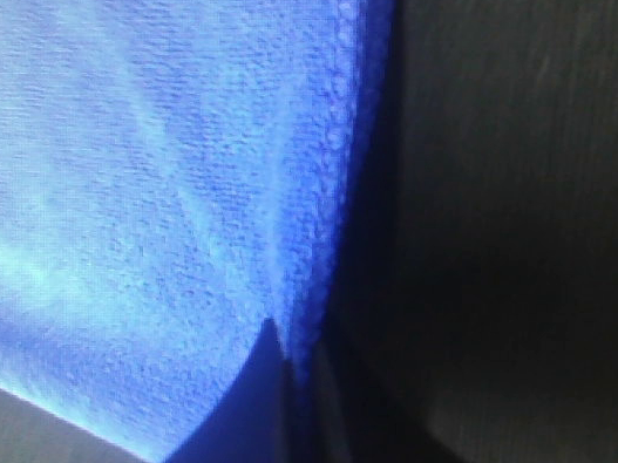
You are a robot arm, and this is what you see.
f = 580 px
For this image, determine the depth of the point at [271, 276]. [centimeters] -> The camera is 12.3 centimeters from the point at [271, 276].
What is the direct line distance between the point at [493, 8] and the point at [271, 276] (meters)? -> Straight line: 0.066 meters.
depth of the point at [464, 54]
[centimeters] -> Close to 9.6 centimeters.
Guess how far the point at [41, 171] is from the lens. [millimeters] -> 146 millimeters, roughly.
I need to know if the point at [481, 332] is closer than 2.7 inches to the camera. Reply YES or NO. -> NO
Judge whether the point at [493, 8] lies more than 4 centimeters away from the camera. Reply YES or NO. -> YES
